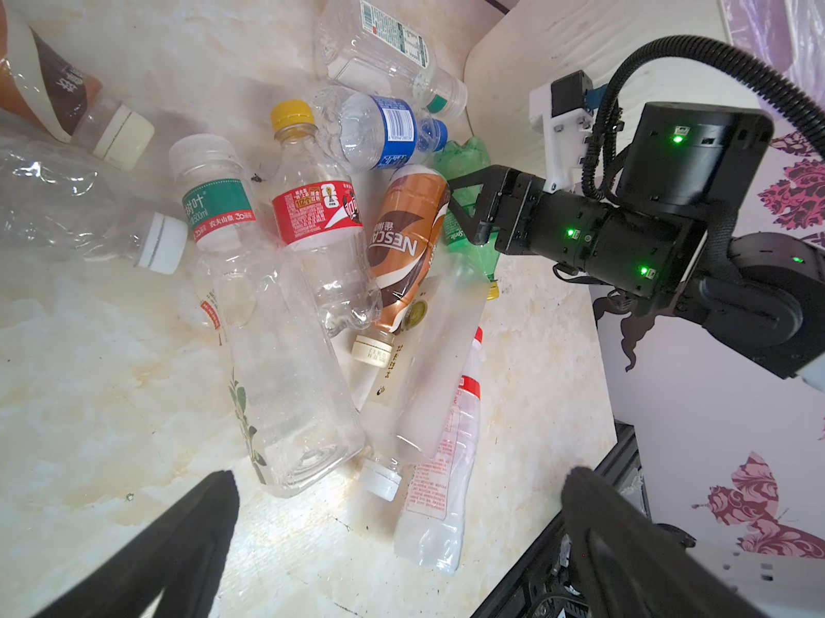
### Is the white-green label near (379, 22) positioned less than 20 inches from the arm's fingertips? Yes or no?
Yes.

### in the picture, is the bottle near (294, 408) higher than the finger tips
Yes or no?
Yes.

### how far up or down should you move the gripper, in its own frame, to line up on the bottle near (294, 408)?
Down by 2.0 inches.

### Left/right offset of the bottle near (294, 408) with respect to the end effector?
Left by 2.2 inches.

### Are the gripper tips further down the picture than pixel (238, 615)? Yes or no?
No.

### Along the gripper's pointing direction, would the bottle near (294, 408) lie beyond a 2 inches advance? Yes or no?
Yes.

